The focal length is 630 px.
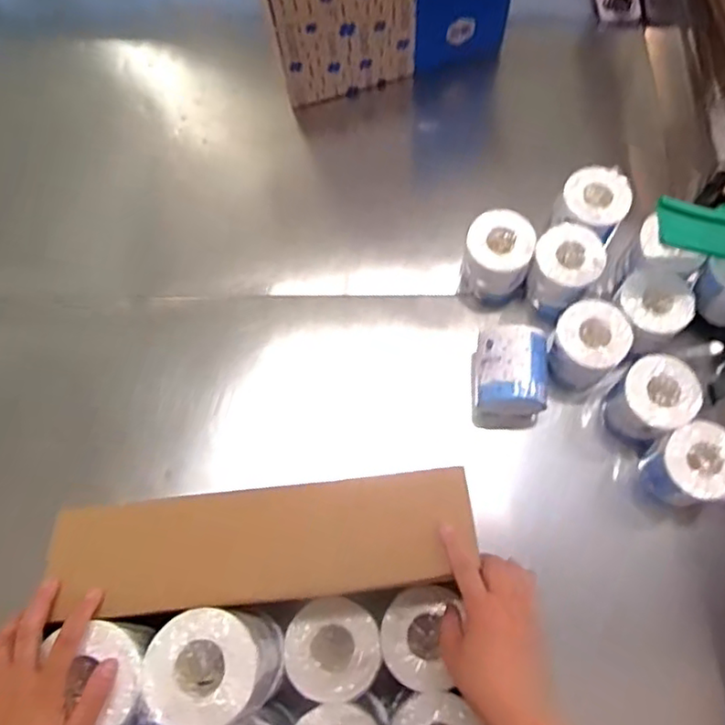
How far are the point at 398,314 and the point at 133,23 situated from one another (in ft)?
3.65

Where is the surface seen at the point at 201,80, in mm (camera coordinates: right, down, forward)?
(-306, -537, 1198)

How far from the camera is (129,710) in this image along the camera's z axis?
0.55m

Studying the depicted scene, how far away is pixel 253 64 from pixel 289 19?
34.9cm

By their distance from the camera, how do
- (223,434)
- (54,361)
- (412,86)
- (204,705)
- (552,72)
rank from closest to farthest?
(204,705) < (223,434) < (412,86) < (54,361) < (552,72)

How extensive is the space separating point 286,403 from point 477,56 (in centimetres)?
73.3

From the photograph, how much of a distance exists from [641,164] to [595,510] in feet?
2.11

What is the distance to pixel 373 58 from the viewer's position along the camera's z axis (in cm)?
108.7

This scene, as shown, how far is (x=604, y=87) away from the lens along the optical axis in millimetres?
1511

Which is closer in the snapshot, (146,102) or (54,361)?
(146,102)

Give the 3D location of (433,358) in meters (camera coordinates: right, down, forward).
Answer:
(0.114, -0.006, 1.001)

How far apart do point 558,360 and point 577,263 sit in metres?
0.14

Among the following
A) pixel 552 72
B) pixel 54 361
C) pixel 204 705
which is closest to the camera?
pixel 204 705

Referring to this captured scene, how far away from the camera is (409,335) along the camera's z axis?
99.5cm

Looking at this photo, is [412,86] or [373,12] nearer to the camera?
[373,12]

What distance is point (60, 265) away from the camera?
1.28m

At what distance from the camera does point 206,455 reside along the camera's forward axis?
97.6 centimetres

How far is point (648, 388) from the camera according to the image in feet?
2.73

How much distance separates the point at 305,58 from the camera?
103.8cm

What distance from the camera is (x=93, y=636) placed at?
0.57 m

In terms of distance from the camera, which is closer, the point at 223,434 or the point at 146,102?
the point at 223,434

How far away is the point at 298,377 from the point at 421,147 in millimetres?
627

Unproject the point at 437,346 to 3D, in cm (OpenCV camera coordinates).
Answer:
(12.0, -2.6, 99.7)
